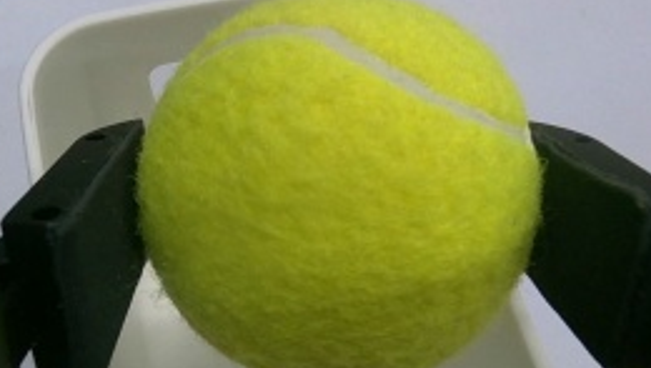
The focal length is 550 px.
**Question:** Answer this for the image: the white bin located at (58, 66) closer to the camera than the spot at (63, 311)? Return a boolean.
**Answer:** False

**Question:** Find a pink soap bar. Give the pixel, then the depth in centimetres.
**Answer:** Pink soap bar not visible

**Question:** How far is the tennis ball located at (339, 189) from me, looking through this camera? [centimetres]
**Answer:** 7.7 cm

